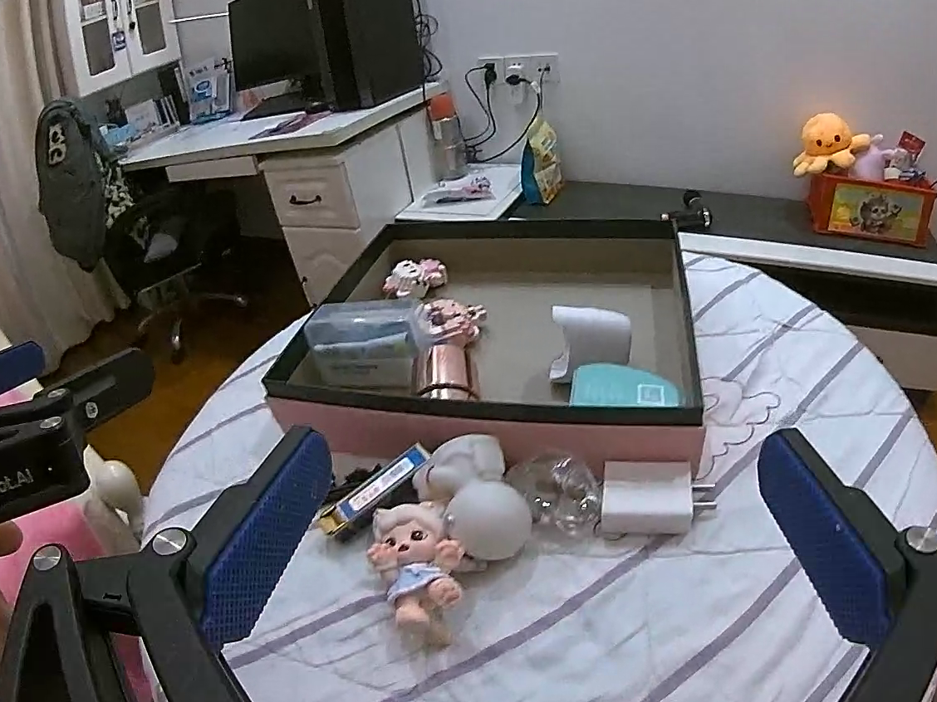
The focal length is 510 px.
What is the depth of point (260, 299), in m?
1.863
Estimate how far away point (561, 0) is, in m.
1.253
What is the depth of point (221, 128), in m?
1.542
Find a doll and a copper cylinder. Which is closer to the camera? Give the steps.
Doll: pixel (409, 553), depth: about 22.2 cm
Copper cylinder: pixel (447, 372), depth: about 31.4 cm
Compare the depths: 22.2 < 31.4
Answer: doll
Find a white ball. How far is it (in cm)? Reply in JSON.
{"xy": [488, 515], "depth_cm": 23.5}
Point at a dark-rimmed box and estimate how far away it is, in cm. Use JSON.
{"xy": [511, 268], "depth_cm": 48.6}
